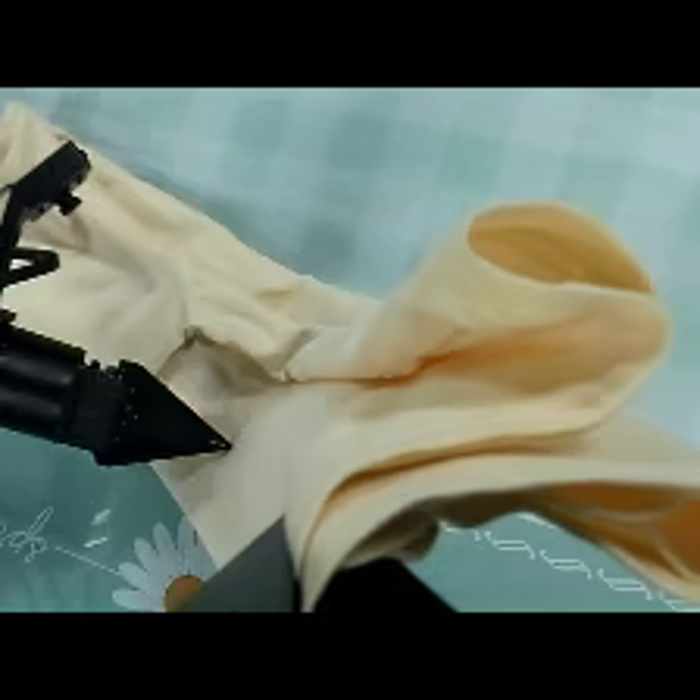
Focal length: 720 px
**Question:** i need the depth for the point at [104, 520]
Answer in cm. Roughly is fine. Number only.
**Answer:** 54

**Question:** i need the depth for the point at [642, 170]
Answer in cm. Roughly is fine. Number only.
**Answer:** 46

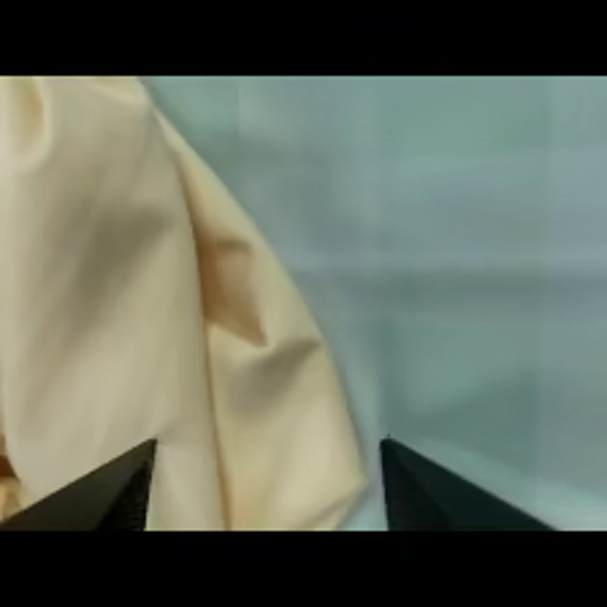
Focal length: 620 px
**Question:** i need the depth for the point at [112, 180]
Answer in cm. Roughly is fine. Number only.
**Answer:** 20

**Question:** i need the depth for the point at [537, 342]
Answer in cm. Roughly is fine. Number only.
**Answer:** 16

